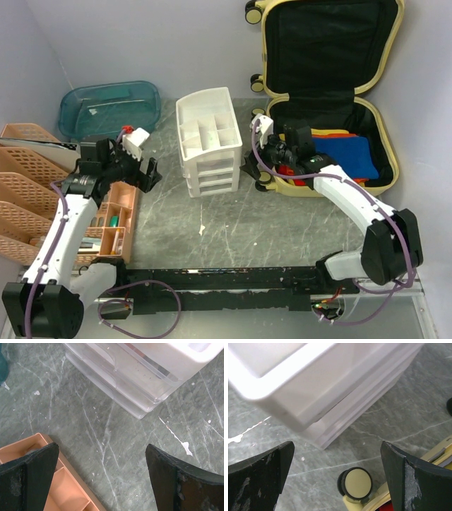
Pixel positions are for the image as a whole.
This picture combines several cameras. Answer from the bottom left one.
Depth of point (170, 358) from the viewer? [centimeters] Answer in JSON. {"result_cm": 14.1}
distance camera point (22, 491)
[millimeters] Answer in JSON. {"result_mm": 86}
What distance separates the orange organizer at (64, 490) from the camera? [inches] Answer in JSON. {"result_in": 11.4}
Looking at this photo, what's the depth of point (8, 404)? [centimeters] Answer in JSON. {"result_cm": 33.3}
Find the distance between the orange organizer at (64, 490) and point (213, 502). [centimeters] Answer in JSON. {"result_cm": 28.3}
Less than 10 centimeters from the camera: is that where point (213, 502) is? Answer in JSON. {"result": true}
